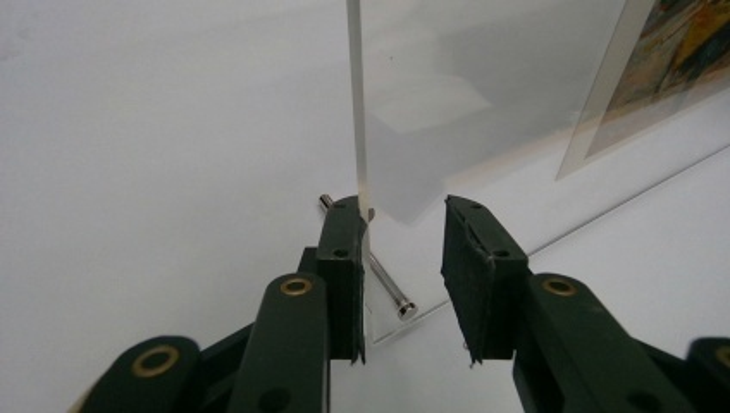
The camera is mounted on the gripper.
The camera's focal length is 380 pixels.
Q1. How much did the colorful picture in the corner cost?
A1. The photo can't show what the picture cost.

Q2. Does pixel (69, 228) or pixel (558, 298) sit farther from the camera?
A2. Pixel (69, 228)

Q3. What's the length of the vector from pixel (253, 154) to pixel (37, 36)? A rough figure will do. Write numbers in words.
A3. Eighteen centimetres

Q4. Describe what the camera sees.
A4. Two dark gripper fingers reach in from the bottom of the view over a plain white surface. A clear panel stands by the left finger, with a shiny metal rod near its lower end. Part of a colorful picture with a pale border shows at the upper right.

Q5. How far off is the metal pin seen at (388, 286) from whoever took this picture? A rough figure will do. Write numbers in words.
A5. Sixteen centimetres

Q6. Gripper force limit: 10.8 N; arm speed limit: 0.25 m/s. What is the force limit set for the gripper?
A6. 10.8 N

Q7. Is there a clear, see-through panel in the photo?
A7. Yes, there is.

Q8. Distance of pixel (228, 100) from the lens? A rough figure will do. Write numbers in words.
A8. Twenty-two centimetres

